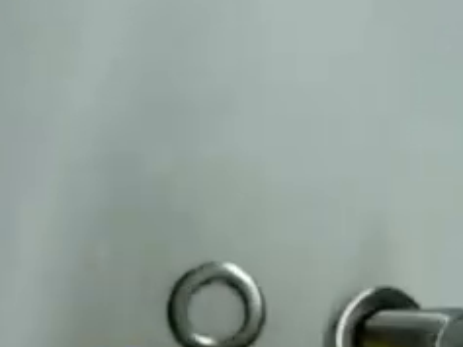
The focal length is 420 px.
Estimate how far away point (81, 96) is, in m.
0.173
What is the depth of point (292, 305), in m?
0.147
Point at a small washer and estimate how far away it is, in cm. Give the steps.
Location: (213, 273)
Endpoints: (168, 308), (264, 308)
Size in the image = 264 - 168 = 96 px
Physical size: about 3.5 cm
Depth = focal length * physical size / size in the image = 420 * 3.5 / 96 = 15.3 cm
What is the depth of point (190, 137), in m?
0.167
